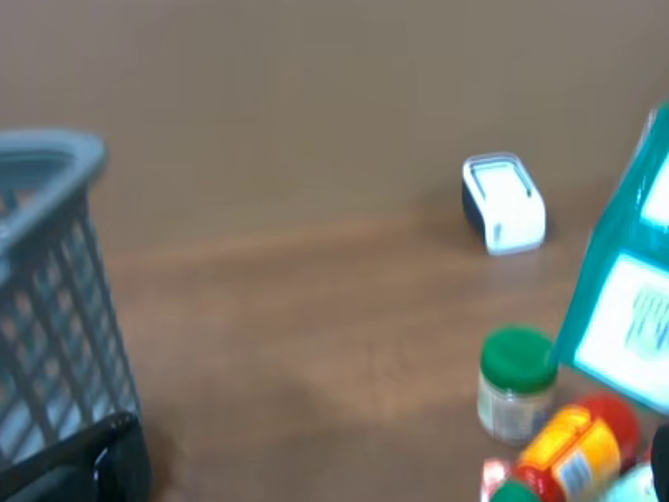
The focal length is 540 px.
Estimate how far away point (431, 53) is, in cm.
73.1
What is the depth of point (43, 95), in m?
0.653
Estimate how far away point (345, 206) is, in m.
0.825
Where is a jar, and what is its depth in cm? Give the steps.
Location: (519, 370)
Opposite edges: (513, 443), (520, 327)
Span in pixels = sqrt((520 - 513)^2 + (443 - 327)^2) = 116 px
Physical span: about 10.3 cm
Distance from the camera = focal length * physical span / span in pixels = 540 * 10.3 / 116 = 47.9 cm
